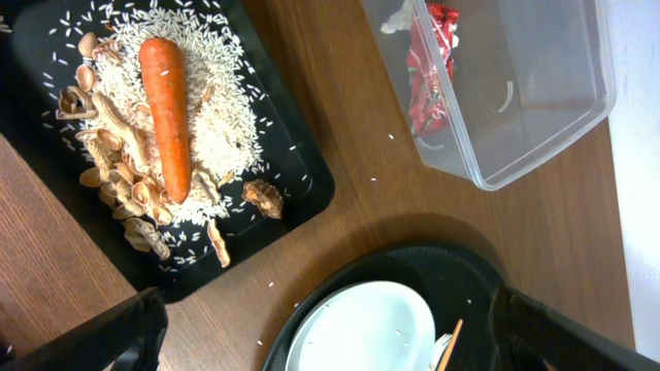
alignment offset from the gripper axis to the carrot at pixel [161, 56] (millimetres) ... left 127, up 50
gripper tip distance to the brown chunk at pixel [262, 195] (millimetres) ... 222
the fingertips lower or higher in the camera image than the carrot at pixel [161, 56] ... lower
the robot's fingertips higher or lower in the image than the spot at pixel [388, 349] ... higher
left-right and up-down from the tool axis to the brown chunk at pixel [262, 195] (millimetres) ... left 62, down 70
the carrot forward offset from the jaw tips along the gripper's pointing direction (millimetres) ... 196
